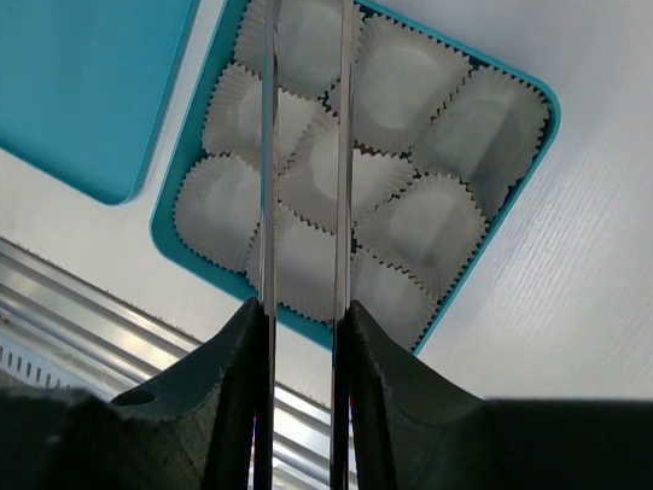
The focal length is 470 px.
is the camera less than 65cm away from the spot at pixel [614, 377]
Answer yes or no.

yes

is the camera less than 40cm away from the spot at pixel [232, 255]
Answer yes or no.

yes

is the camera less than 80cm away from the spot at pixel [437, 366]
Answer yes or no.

yes

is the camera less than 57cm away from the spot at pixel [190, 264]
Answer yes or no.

yes

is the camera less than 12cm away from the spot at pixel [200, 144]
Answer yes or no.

no

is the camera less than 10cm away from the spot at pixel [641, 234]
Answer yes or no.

no

